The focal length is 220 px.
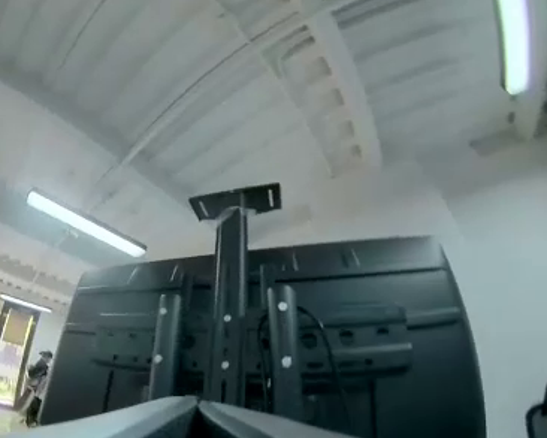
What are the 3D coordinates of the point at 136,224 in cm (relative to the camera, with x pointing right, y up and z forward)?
(-147.9, -0.6, 220.3)

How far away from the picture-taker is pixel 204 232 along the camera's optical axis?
2261 mm

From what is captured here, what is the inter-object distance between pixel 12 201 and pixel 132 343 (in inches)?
106.95

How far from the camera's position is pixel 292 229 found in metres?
2.32

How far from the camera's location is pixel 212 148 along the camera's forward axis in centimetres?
178.1

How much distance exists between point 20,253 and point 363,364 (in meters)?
4.34

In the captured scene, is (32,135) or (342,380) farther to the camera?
(32,135)

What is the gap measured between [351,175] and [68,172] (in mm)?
2530

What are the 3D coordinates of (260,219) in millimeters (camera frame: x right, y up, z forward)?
(-129, 3, 2424)

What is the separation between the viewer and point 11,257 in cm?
207.8

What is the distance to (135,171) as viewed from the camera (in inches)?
60.42

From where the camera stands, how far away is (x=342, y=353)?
1.160 feet

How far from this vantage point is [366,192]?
1.96m

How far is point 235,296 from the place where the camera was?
424 mm

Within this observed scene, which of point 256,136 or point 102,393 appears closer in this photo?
point 102,393

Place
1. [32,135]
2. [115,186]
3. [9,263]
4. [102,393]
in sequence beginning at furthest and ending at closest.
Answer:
[9,263] > [115,186] > [32,135] > [102,393]

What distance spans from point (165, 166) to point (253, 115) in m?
0.82

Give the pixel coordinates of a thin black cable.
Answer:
(325, 338)

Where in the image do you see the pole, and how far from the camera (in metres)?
[232,290], 0.433 metres
